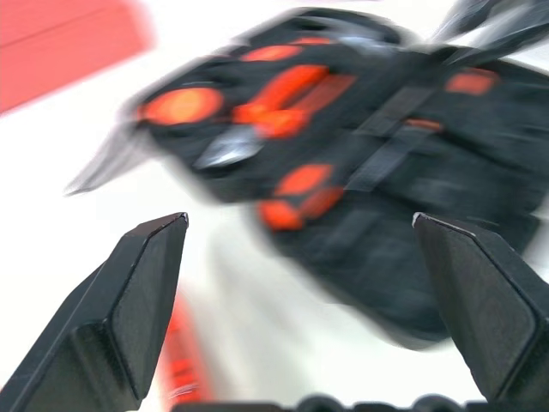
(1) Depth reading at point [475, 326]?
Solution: about 0.074 meters
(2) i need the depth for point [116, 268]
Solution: about 0.069 meters
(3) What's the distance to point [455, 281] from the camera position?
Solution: about 0.082 meters
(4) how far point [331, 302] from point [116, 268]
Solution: about 0.139 meters
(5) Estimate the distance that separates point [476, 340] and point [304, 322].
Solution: about 0.115 meters
